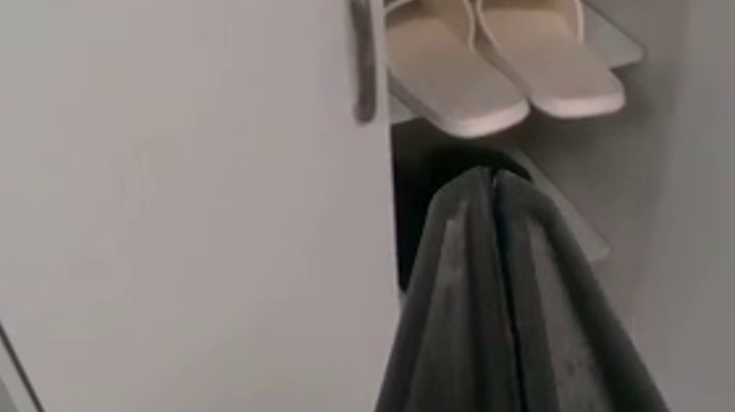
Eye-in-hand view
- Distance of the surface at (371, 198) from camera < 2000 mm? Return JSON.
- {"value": true}
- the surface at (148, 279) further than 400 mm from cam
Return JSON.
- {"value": true}
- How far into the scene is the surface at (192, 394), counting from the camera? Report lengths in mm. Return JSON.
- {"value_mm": 666}
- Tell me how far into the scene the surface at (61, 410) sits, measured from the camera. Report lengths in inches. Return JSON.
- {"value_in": 23.8}
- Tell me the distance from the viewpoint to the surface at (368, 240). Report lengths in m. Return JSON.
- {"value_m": 0.671}
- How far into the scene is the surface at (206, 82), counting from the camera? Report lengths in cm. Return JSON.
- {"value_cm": 52.0}
